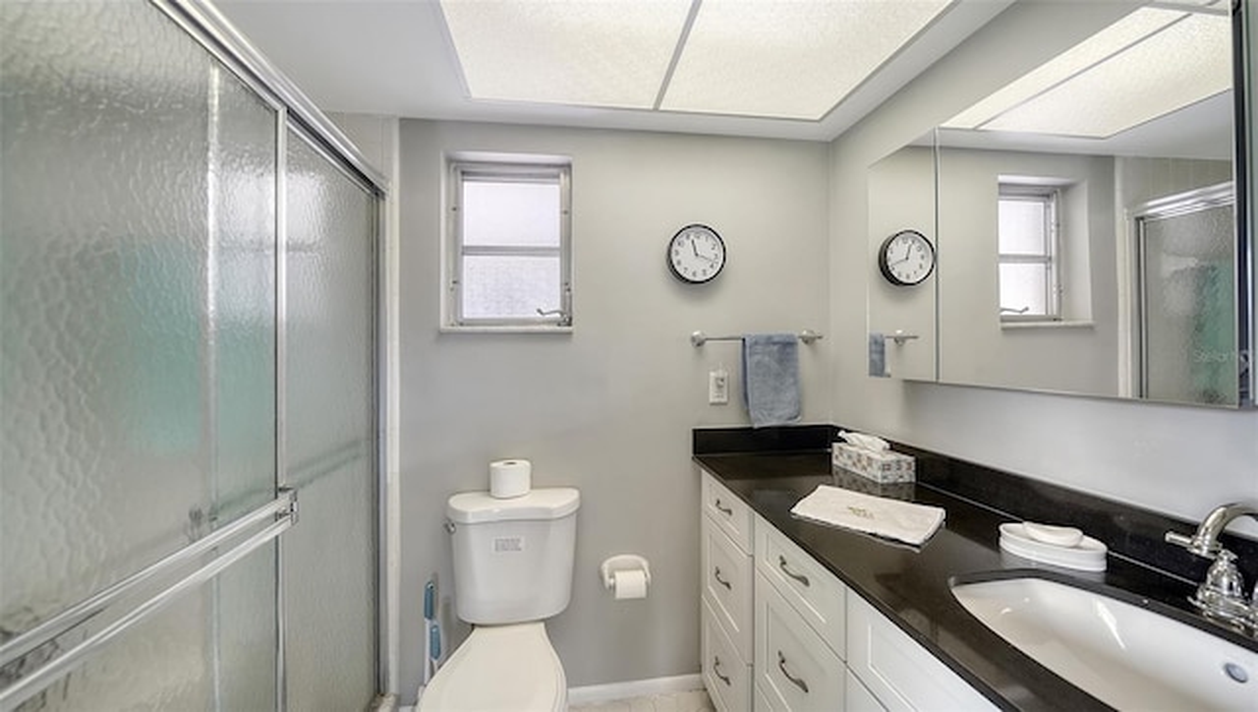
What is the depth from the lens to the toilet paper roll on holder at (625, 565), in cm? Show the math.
Edges: (600, 574), (648, 563)
True size across the line of sight ≈ 19.7 cm
Apparent size = √((648 - 600)² + (574 - 563)²) = 49 px
Focal length ≈ 460 px
Depth = focal length · true size / apparent size = 460 · 19.7 / 49 = 184.9 cm
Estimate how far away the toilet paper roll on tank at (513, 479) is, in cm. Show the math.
Edges: (488, 478), (531, 478)
True size across the line of sight ≈ 15.6 cm
Apparent size = 531 - 488 = 43 px
Depth = focal length · true size / apparent size = 460 · 15.6 / 43 = 166.9 cm
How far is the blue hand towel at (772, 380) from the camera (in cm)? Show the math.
Edges: (770, 334), (773, 426)
True size across the line of sight ≈ 37.4 cm
Apparent size = √((773 - 770)² + (426 - 334)²) = 92 px
Depth = focal length · true size / apparent size = 460 · 37.4 / 92 = 187.0 cm
